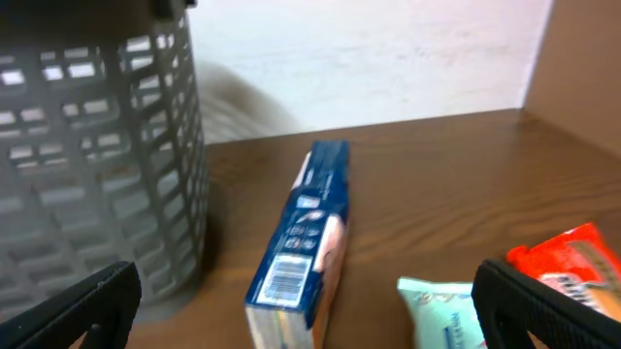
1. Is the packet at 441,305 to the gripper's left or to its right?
Right
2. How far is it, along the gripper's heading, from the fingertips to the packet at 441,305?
10.8cm
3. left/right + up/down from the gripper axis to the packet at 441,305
Right 10.3cm and down 12.5cm
